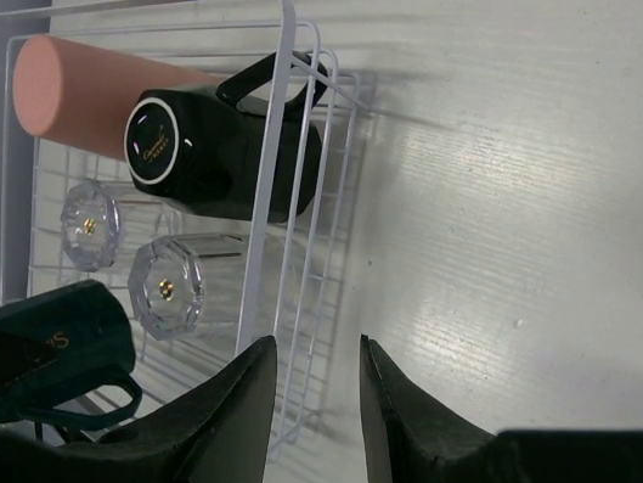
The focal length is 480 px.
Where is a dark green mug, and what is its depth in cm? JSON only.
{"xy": [78, 316], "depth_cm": 33.6}
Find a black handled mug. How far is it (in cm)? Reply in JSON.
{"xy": [195, 136], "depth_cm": 25.4}
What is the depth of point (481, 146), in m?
0.293
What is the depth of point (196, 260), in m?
0.294
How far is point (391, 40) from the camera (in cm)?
32.0
